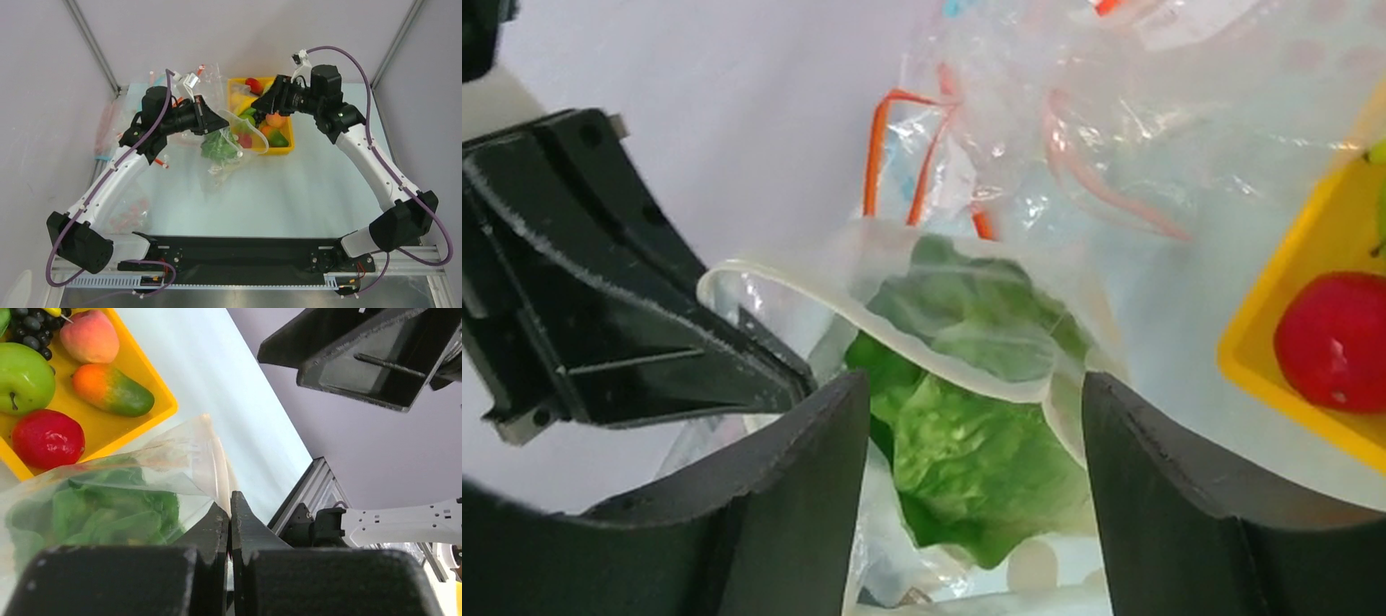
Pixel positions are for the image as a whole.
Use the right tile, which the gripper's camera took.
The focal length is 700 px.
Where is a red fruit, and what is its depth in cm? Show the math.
Location: (1352, 338)
Edges: (1337, 409), (1367, 275)
Span in pixels = √((1367 − 1337)² + (409 − 275)²) = 137 px
True span ≈ 7.3 cm
Depth = focal length × true span / span in pixels = 700 × 7.3 / 137 = 37.3 cm
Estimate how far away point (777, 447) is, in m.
0.109
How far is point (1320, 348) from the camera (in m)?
0.357
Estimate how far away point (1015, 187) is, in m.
0.612
